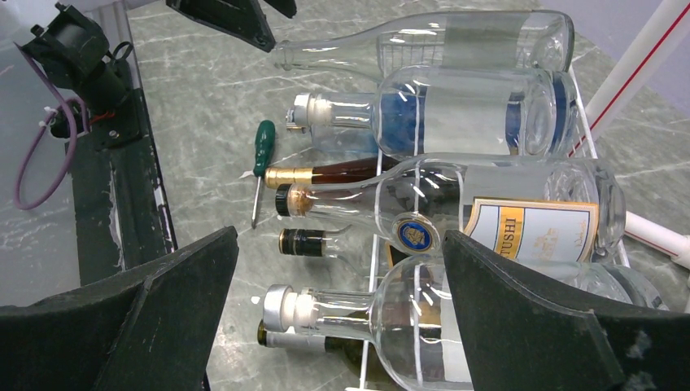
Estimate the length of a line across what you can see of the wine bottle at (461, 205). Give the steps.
True span ≈ 25.5 cm
Endpoints: (276, 198), (625, 212)
Apparent span = √((625 - 276)² + (212 - 198)²) = 349 px
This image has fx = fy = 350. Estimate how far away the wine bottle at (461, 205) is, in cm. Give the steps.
Distance = focal length · true span / apparent span = 350 · 25.5 / 349 = 25.6 cm
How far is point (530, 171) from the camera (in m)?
0.266
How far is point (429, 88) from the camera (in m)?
0.323
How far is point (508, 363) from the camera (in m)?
0.085
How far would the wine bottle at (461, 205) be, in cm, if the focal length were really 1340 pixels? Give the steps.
Distance = focal length · true span / apparent span = 1340 · 25.5 / 349 = 97.9 cm
